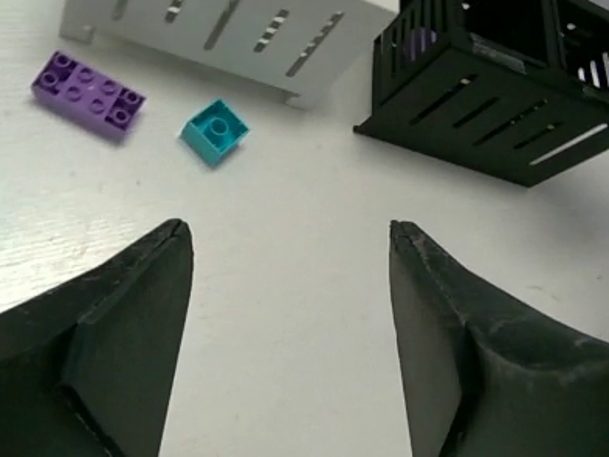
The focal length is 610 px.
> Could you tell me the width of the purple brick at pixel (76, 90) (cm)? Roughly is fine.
~3 cm.
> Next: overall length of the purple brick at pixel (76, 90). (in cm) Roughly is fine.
~6 cm.
